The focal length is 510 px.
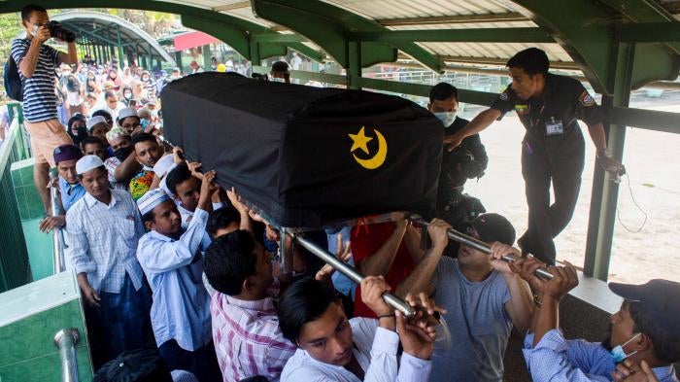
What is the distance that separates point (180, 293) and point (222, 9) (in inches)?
201

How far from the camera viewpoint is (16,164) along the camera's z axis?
521cm

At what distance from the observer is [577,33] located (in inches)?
111

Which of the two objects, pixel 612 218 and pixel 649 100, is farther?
pixel 649 100

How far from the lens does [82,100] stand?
15.7 m

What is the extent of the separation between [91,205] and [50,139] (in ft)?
7.07

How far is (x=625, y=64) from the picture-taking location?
2904 millimetres

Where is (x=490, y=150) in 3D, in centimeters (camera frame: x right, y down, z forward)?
(350, -95, 1201)

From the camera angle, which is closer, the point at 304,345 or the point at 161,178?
the point at 304,345

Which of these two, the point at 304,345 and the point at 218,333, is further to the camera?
the point at 218,333

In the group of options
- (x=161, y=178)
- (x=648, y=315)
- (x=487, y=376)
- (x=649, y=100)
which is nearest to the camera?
(x=648, y=315)

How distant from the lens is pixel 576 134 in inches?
125

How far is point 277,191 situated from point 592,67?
203cm

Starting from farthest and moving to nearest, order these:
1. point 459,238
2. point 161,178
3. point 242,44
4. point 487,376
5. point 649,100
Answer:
1. point 649,100
2. point 242,44
3. point 161,178
4. point 487,376
5. point 459,238

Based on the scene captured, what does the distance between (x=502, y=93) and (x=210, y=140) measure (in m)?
1.90

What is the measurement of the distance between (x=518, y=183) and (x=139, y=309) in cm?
778

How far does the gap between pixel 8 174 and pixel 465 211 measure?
4.06 meters

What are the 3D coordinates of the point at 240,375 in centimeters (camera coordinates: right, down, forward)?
(-37, 69, 191)

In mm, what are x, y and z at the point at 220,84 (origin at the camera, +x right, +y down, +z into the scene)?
(-708, -630, 3035)

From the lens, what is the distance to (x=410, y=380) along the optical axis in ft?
4.71

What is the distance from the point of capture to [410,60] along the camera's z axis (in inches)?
274

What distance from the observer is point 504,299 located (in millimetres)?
2117

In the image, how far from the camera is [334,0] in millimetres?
4973
